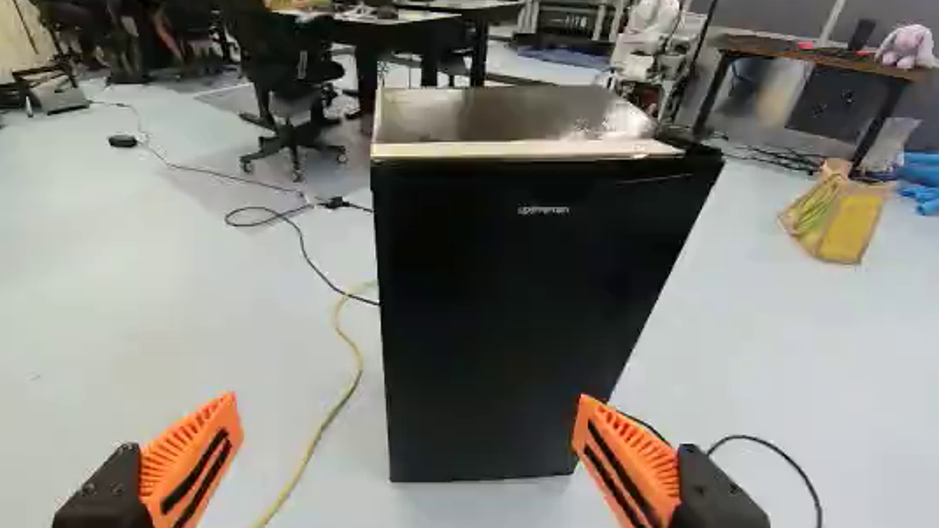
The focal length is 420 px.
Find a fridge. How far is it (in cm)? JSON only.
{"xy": [522, 320], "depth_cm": 69.3}
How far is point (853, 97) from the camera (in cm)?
236.6
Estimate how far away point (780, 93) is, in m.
2.701
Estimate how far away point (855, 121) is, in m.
2.403
